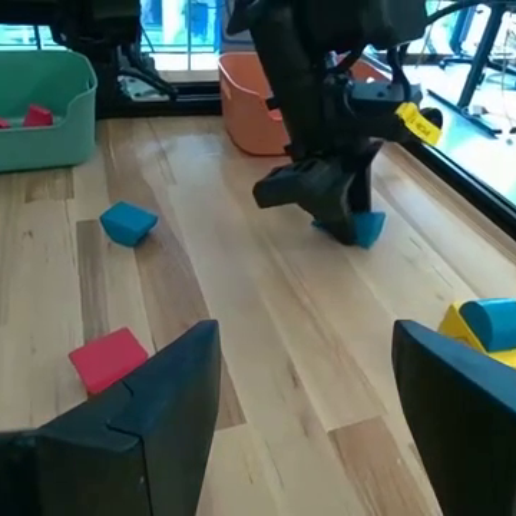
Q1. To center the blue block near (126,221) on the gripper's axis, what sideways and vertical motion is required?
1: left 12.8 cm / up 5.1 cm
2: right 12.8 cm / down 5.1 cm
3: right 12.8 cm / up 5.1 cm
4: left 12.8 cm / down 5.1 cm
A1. 4: left 12.8 cm / down 5.1 cm

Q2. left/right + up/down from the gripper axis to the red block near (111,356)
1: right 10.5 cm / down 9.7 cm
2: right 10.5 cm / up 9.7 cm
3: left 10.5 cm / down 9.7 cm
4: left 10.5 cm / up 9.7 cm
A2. 3: left 10.5 cm / down 9.7 cm

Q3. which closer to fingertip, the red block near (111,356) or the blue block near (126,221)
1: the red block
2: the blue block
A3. 1: the red block

